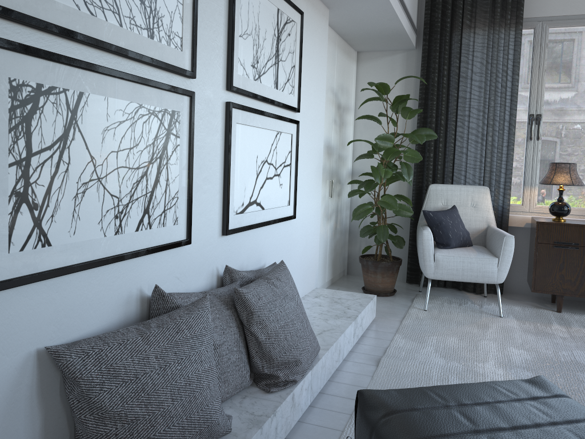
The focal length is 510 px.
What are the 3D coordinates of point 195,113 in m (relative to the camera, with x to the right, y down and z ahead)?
(-0.34, -0.30, 1.76)

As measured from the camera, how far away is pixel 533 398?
1.25 metres

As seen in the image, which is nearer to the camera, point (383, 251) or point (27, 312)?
point (27, 312)

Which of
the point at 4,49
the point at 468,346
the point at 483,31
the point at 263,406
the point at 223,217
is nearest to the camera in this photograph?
the point at 4,49

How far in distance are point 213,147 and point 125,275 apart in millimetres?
626

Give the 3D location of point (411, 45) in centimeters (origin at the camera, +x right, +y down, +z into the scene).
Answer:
(92, -120, 395)

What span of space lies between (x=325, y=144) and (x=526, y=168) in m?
1.57

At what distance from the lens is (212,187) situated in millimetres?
1903

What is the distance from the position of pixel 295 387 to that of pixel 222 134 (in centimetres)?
96

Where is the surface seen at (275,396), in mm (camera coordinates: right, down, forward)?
(-56, 657, 1687)

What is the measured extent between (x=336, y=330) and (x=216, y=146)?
3.51 feet

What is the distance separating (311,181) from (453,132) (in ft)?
4.92

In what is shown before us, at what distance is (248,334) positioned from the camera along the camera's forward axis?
175 centimetres

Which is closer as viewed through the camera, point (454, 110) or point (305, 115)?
point (305, 115)

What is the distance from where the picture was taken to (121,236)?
4.64 feet

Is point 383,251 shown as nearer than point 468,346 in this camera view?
No

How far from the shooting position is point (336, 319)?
8.42ft

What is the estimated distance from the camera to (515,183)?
3.89m

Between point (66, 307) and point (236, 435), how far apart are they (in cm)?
59

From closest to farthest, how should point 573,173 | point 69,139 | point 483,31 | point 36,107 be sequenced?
point 36,107 → point 69,139 → point 573,173 → point 483,31

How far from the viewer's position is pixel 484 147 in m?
3.80

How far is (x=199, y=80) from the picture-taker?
69.8 inches

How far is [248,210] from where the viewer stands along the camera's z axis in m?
2.17
